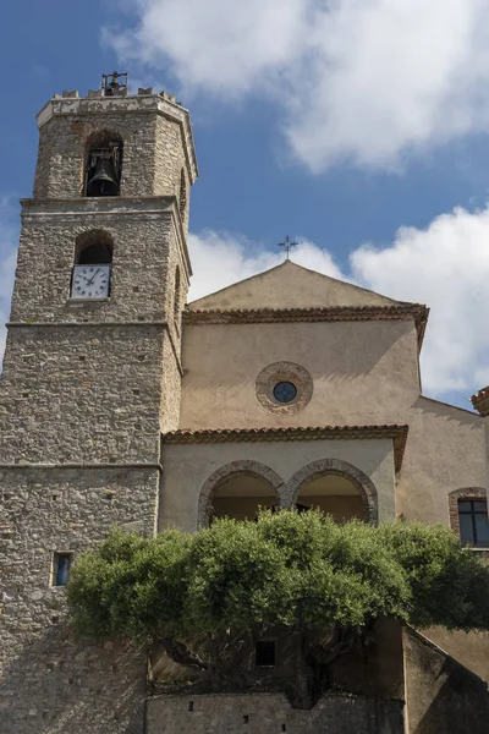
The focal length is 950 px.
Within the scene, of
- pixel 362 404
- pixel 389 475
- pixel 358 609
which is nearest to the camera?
pixel 358 609

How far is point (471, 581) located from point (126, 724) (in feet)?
24.8

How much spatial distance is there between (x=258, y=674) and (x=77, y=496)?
5557mm

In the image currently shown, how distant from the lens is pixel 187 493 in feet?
71.4

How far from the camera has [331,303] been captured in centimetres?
2664

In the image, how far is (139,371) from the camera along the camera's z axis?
2270cm

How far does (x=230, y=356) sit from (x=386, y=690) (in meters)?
10.0

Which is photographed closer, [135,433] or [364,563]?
[364,563]

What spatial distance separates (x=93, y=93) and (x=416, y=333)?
11.1m

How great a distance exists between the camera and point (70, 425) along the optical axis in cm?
2214

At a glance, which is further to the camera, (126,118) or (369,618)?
(126,118)

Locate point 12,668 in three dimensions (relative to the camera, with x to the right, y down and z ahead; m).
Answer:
(-4.85, 6.31, 20.00)

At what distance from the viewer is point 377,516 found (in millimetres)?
21156

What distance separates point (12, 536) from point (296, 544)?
22.0ft

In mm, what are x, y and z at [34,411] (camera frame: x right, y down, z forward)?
(-4908, 1045, 22344)

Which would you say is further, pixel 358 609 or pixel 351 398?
pixel 351 398

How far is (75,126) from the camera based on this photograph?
25.9m

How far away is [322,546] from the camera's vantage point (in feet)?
60.4

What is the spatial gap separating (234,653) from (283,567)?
256 cm

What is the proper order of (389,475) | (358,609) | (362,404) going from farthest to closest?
(362,404), (389,475), (358,609)

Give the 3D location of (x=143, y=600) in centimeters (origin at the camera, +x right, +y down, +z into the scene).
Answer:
(-195, 451, 1847)

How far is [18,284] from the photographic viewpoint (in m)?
24.0

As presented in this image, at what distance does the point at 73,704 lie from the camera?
1964 centimetres
